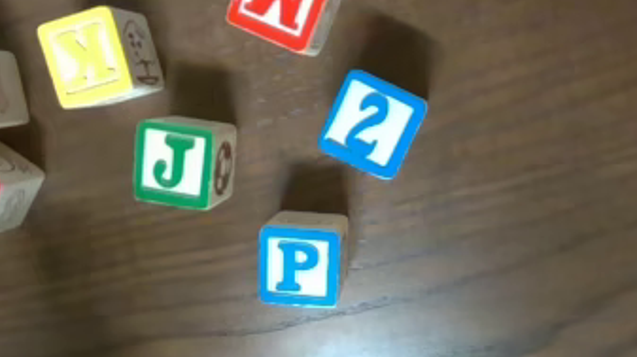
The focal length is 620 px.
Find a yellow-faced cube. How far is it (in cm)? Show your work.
Pixel: (99, 51)
Edge pixels: (49, 73), (152, 41)
Apparent size = √((152 − 49)² + (73 − 41)²) = 108 px
Actual size ≈ 4.0 cm
Depth = focal length × actual size ÷ apparent size = 620 × 4.0 ÷ 108 = 23.0 cm
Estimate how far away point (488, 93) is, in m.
0.231
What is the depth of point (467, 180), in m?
0.241
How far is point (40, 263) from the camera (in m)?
0.280
